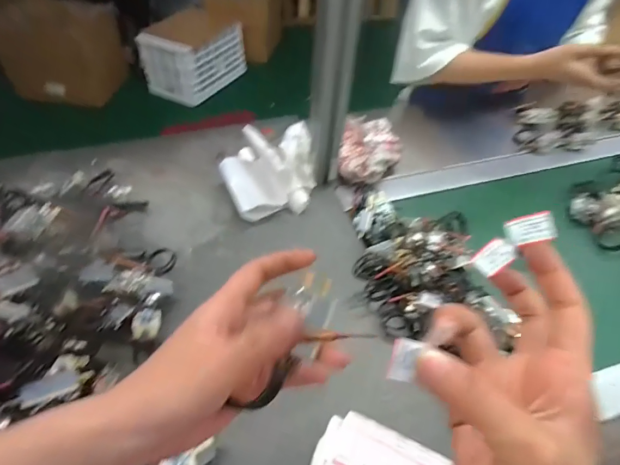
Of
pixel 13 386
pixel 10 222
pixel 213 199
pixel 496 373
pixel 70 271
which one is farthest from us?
pixel 213 199

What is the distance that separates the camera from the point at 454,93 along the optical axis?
0.863m

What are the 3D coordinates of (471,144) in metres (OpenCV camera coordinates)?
(0.376, -0.206, 0.870)

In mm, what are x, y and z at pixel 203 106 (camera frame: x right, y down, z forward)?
(-597, -703, 2091)

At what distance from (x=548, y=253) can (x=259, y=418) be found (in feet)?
1.098

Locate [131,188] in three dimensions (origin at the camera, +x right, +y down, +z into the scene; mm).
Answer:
(-282, -69, 588)

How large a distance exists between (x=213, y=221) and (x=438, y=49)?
0.537 meters

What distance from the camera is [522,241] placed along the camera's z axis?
0.204 meters

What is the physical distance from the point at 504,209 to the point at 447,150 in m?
0.196

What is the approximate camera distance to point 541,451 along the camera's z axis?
0.143m

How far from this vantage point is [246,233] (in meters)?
0.564

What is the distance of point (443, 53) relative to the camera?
2.383ft

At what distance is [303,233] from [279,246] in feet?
0.136

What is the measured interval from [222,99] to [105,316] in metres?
1.944

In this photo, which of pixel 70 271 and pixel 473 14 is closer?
pixel 70 271

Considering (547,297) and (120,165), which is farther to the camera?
(120,165)

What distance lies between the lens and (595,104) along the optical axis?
2.563 ft

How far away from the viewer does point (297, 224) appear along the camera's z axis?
1.885 ft

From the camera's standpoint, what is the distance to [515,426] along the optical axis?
0.150m

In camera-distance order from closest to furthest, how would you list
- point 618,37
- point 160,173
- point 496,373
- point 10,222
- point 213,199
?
1. point 496,373
2. point 10,222
3. point 213,199
4. point 160,173
5. point 618,37

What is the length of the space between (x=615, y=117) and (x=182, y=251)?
88.5 centimetres

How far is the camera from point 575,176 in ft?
2.475

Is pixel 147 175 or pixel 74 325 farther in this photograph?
pixel 147 175
